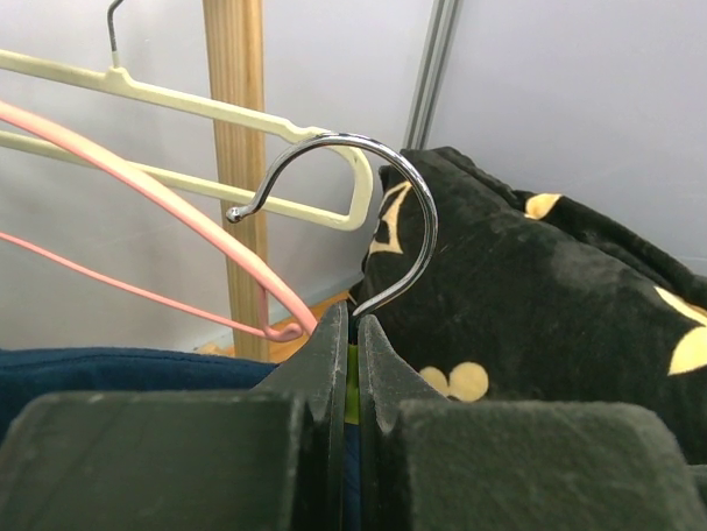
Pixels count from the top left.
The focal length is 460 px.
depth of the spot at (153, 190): 229 mm
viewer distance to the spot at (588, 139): 589 mm
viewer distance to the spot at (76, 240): 512 mm
